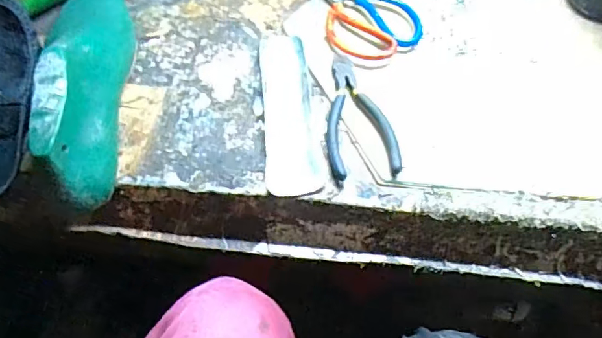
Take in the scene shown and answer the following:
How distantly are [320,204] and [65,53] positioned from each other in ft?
0.82

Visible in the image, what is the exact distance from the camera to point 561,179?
18.00 inches

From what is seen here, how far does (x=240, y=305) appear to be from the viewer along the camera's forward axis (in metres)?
0.44

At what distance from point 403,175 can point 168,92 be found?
0.830 feet

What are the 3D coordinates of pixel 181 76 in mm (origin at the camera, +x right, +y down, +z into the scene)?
(-127, -98, 532)

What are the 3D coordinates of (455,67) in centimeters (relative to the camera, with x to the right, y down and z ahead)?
(16.4, -10.8, 53.3)

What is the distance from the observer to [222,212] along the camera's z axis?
472 mm

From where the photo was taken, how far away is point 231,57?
55.0 cm

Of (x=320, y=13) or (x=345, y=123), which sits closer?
(x=345, y=123)

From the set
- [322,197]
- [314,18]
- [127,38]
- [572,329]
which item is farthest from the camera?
[572,329]

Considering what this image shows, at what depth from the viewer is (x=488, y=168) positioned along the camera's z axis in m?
0.47

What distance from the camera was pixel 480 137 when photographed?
1.581 feet

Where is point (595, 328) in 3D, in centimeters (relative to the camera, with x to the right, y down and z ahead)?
(43.7, 23.8, 74.7)

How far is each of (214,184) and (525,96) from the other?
12.75 inches

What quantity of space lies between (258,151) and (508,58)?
0.29 meters

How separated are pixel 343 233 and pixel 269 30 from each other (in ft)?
0.82

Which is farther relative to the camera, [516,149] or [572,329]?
[572,329]

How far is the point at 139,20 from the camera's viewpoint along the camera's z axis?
574 mm

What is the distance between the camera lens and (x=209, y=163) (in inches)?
18.62

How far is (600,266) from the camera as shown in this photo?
1.523ft

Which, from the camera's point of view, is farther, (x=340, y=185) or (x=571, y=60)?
(x=571, y=60)

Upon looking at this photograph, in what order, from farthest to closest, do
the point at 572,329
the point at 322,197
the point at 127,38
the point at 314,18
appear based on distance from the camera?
the point at 572,329 > the point at 314,18 > the point at 127,38 > the point at 322,197

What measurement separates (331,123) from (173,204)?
17.0 cm
